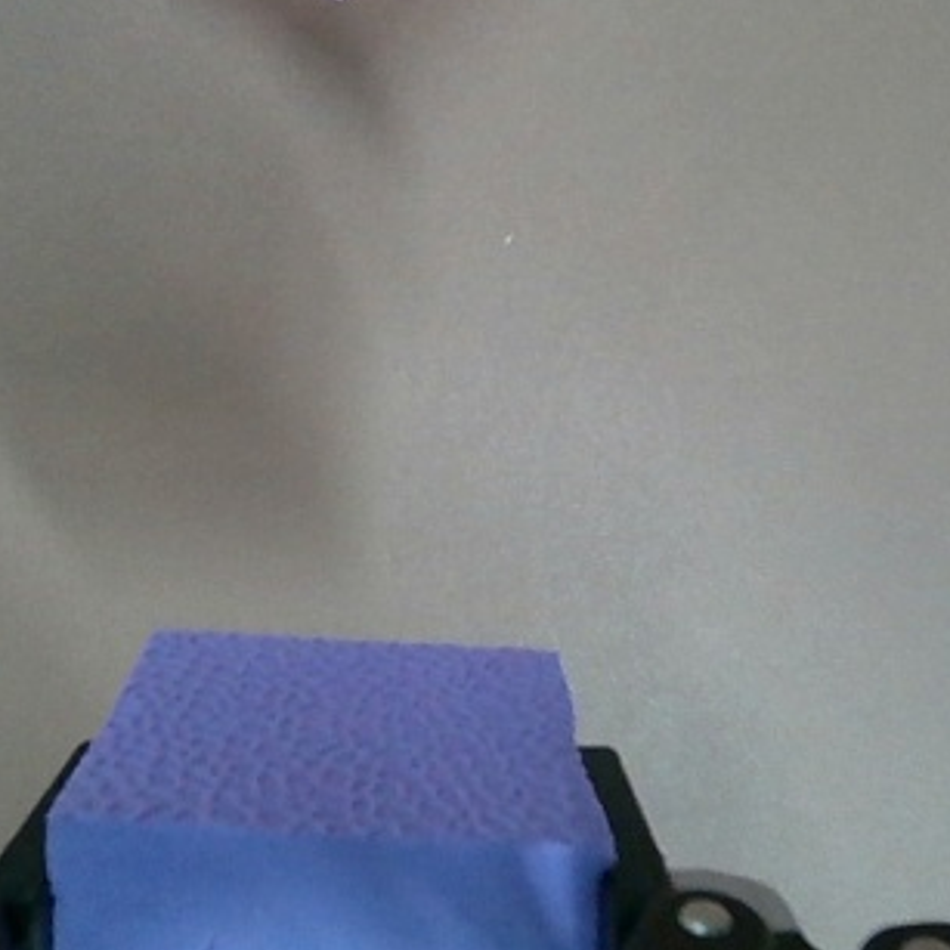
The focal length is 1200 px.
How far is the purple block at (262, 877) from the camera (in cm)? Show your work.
True span ≈ 5.8 cm
Opposite edges: (47, 877), (601, 877)
Span in the image = 601 - 47 = 554 px
Depth = focal length × true span / span in the image = 1200 × 5.8 / 554 = 12.6 cm
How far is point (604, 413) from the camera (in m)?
0.275
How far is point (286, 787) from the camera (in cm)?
13.3
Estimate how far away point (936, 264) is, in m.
0.273
